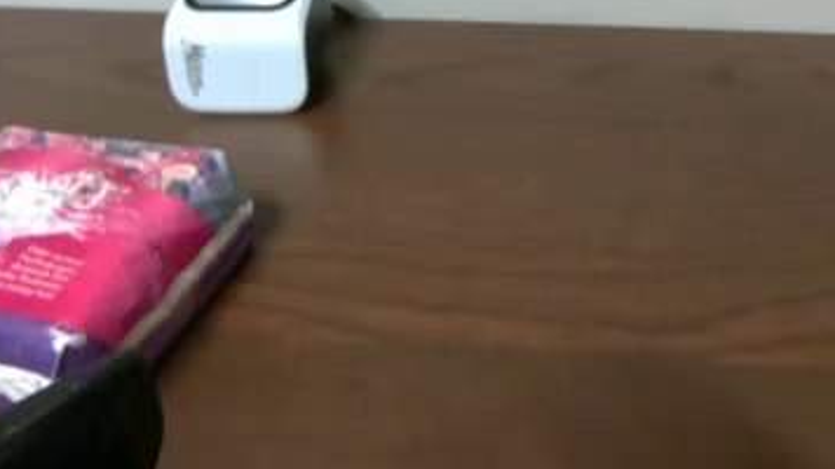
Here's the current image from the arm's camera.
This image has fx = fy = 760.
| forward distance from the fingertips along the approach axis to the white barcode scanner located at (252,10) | 14.9 inches |
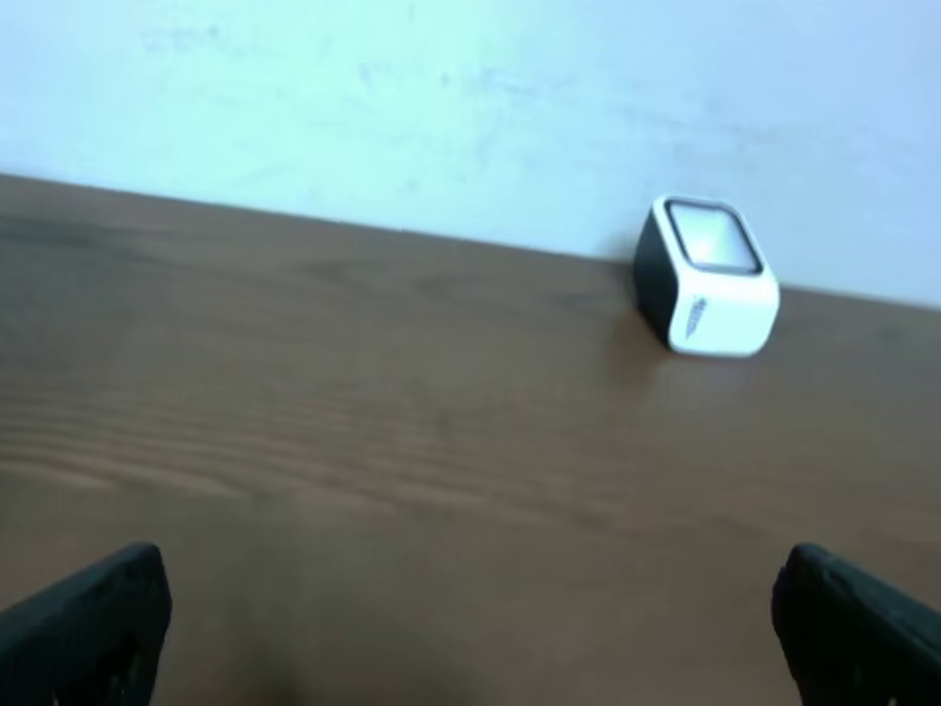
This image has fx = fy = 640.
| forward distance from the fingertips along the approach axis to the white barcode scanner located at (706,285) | 14.7 inches |
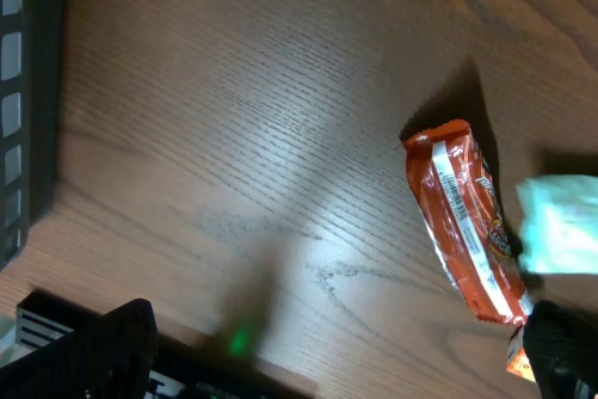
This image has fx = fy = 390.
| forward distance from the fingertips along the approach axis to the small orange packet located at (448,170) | 5.6 inches |
